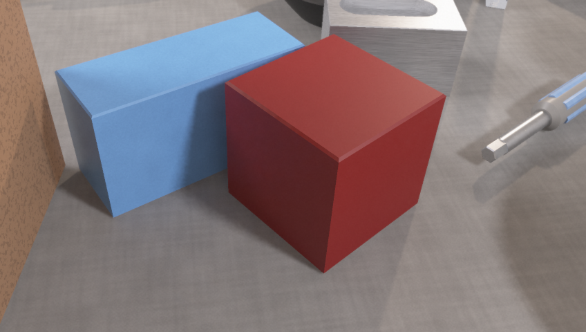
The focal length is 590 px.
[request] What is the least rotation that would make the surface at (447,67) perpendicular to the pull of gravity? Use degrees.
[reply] Approximately 90°
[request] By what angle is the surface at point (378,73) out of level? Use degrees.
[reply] Approximately 0°
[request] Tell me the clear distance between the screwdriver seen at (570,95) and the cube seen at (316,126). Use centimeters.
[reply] Approximately 4.6 centimetres
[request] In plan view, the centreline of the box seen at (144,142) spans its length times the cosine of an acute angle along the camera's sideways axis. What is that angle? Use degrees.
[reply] Approximately 37°
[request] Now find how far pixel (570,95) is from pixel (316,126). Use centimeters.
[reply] Approximately 17.8 centimetres
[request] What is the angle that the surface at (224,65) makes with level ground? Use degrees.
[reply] Approximately 0°
